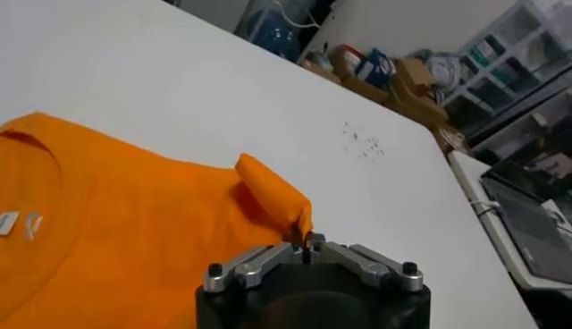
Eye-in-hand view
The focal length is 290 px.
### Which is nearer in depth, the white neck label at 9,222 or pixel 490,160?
The white neck label at 9,222.

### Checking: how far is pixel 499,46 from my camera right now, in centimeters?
219.3 cm.

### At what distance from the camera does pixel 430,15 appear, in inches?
81.4 in.

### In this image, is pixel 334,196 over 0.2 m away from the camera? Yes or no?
Yes.

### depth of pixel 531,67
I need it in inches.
87.0 in.

